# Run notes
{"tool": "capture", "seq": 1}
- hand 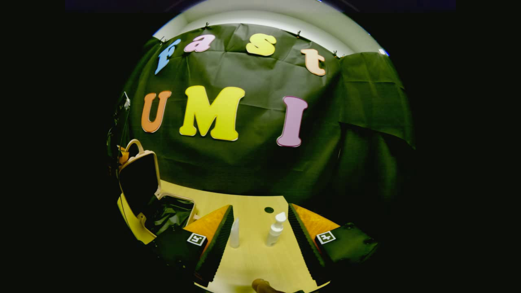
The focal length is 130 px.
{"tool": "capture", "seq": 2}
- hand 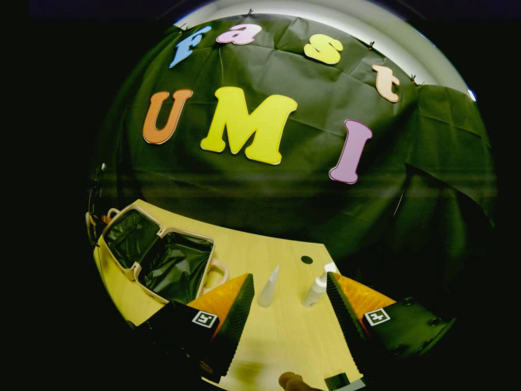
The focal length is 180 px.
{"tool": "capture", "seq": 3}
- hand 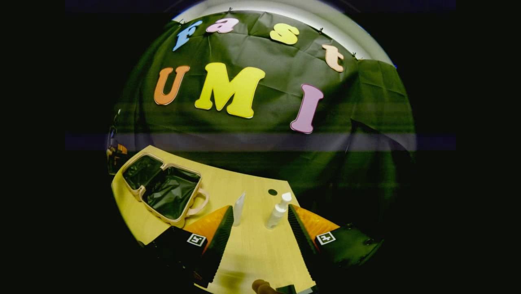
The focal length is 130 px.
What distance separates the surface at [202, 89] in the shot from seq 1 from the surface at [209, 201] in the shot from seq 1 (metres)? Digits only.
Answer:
0.713
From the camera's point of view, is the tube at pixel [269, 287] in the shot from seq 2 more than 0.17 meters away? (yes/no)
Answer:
yes
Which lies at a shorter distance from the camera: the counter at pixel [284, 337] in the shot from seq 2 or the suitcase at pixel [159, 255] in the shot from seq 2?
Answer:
counter
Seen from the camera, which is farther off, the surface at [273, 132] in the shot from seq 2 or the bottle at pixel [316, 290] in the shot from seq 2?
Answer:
surface at [273, 132] in the shot from seq 2
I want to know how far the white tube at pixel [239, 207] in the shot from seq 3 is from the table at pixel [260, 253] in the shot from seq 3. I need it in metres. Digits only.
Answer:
0.209
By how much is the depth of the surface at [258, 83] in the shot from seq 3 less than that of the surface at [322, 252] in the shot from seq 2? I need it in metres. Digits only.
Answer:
0.162
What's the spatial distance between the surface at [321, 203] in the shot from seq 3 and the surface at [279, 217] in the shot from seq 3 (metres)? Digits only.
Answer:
0.854
